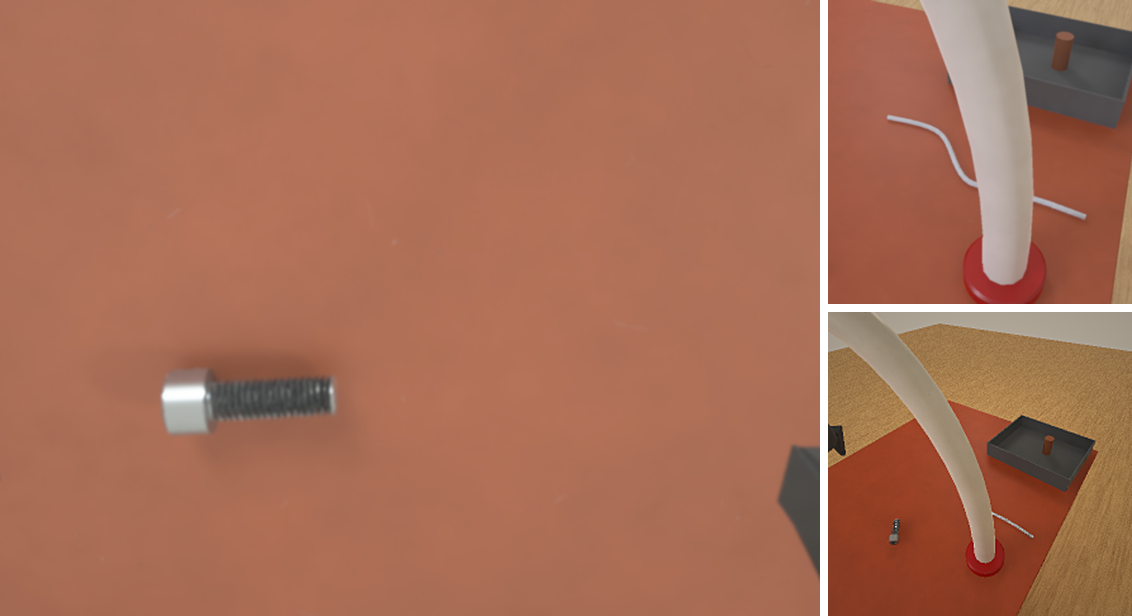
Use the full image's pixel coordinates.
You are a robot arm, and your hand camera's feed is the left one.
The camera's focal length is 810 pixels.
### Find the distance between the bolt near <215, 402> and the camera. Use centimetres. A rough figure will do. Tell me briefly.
The bolt near <215, 402> lies at roughly 30 cm from the camera.

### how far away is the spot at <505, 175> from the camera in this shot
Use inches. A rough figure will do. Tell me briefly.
From the viewpoint of this photo, the spot at <505, 175> is 11 in away.

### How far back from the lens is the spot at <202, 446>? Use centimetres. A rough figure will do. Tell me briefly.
The spot at <202, 446> sits 33 cm from the camera.

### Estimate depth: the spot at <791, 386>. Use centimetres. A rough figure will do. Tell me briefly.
Seen from the camera, the spot at <791, 386> lies at a depth of 32 cm.

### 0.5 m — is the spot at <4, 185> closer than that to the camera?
yes

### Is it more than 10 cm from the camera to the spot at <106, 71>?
yes

